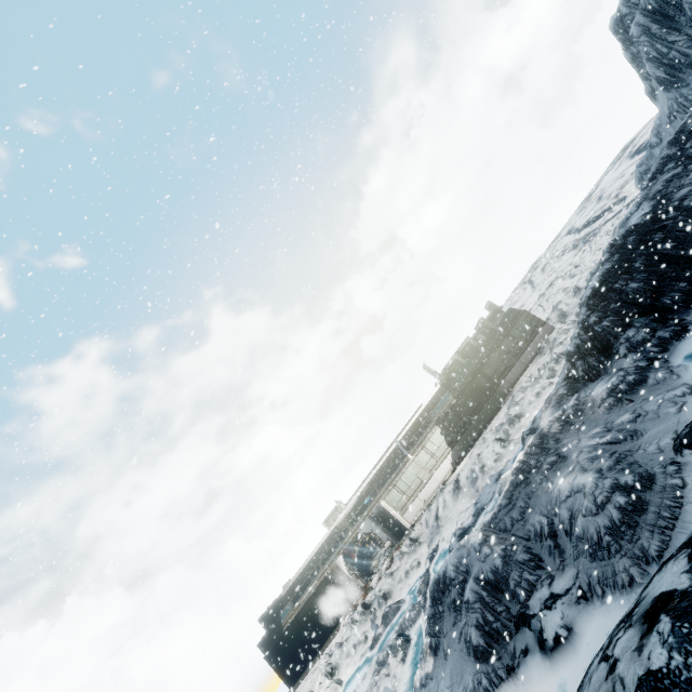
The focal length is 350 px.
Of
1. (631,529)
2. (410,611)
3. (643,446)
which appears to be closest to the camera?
(631,529)

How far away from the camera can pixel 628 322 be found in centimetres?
1291

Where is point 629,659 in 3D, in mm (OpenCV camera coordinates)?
(3393, 3742, 4137)

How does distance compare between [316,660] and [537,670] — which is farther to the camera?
[316,660]

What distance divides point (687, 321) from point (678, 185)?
29.0 feet

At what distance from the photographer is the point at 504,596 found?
8781mm

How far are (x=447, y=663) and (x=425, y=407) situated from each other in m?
20.4

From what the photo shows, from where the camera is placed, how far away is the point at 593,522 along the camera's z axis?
24.8 ft

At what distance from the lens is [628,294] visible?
530 inches

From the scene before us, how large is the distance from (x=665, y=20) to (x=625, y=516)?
31164 millimetres

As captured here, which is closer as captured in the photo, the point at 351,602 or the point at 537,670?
the point at 537,670

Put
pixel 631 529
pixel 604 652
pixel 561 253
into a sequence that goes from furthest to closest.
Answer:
pixel 561 253 > pixel 631 529 > pixel 604 652

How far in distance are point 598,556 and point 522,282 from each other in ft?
172

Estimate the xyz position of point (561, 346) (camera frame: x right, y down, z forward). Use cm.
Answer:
(1380, 3, 2214)

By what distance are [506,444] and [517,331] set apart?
10188 millimetres

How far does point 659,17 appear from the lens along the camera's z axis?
2177 cm

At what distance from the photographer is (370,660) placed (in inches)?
695

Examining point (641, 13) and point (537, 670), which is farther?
point (641, 13)

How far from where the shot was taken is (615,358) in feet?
42.1

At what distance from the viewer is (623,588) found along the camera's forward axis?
21.3 feet

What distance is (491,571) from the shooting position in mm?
9336

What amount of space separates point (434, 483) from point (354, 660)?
445 inches

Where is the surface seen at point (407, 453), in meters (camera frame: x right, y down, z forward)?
(4.69, 8.26, 26.58)
